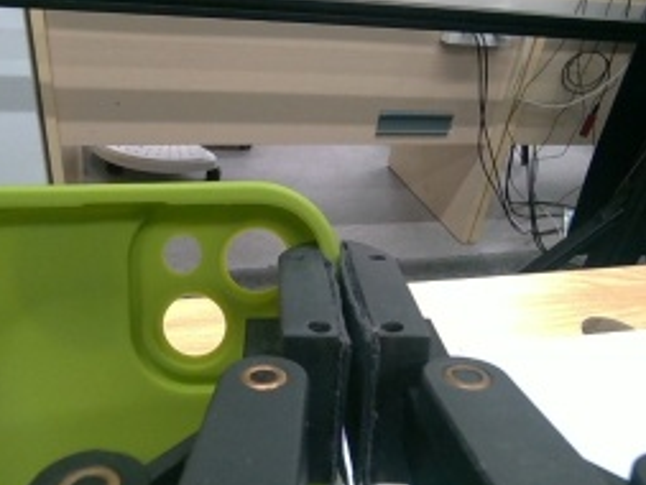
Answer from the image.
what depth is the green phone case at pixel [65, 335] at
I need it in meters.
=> 0.116 m
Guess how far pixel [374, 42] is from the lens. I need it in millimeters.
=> 1333 mm
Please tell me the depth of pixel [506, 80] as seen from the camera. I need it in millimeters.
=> 1493 mm
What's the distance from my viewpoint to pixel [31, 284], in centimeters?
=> 11.2 cm
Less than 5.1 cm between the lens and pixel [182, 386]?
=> no
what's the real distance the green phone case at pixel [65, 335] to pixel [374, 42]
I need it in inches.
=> 52.2 in
